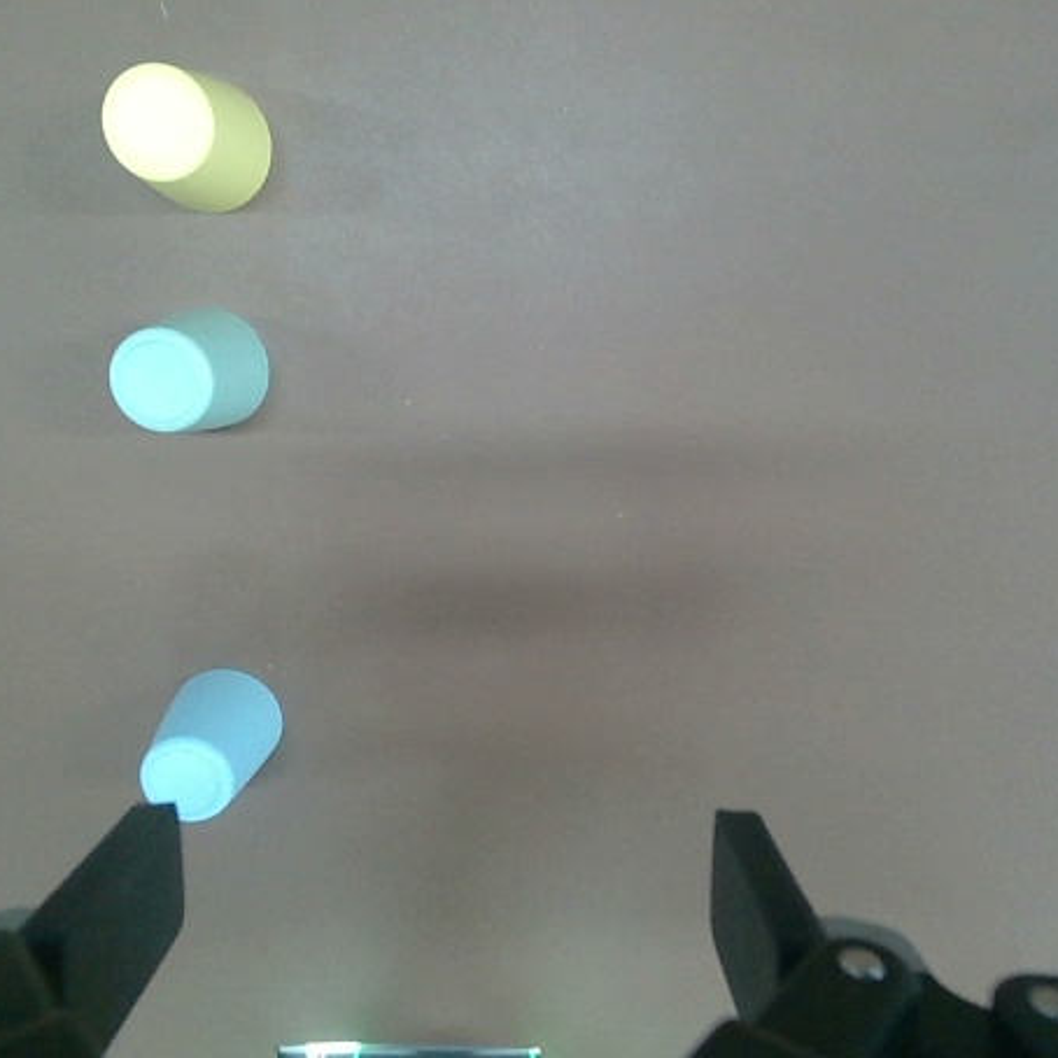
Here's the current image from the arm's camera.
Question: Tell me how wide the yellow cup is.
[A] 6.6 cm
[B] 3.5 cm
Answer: A

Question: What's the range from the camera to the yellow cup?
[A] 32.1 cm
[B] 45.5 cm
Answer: B

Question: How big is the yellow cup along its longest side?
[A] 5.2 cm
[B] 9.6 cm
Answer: B

